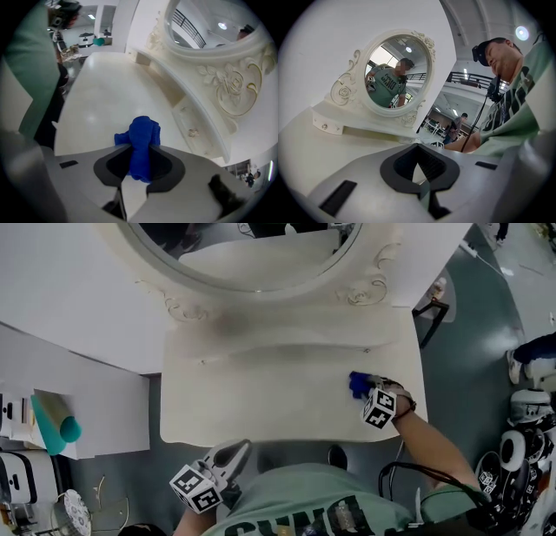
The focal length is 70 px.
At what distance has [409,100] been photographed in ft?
1.800

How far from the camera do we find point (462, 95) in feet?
7.328

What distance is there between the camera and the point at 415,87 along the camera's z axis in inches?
21.36

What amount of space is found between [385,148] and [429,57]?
2.486ft

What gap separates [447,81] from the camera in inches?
114.66

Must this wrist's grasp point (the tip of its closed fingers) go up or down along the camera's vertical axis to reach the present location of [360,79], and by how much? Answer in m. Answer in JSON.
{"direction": "up", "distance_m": 0.219}

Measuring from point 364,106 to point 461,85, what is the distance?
302.7 cm

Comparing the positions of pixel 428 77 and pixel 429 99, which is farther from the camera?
pixel 429 99

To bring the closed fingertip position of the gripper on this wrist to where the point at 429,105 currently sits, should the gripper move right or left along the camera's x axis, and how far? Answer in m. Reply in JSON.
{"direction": "right", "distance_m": 0.140}

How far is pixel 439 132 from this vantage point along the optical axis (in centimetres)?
506.3

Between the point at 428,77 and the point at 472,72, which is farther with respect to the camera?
the point at 472,72

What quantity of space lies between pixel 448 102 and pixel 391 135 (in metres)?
4.042

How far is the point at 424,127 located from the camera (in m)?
5.166

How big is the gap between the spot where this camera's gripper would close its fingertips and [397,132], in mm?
384

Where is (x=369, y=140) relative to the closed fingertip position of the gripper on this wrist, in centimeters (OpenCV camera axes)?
(-29.7, 12.3, 21.8)

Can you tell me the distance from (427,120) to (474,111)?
3307 millimetres

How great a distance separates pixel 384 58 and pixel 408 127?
583 mm

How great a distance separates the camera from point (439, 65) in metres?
0.562

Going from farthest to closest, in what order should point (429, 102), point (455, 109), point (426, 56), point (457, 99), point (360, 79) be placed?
point (455, 109)
point (457, 99)
point (429, 102)
point (426, 56)
point (360, 79)

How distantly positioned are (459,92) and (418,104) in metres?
2.541

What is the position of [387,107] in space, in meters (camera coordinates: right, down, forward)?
(-0.209, -0.023, 0.445)

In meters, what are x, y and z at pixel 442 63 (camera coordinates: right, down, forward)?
(0.270, -0.501, 0.583)

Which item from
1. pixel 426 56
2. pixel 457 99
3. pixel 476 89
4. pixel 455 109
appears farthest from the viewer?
pixel 455 109

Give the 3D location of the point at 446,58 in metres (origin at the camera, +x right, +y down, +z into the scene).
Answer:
(0.334, -0.598, 0.593)

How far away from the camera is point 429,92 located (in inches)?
24.64

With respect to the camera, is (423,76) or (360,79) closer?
(360,79)

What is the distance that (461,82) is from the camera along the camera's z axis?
8.426ft
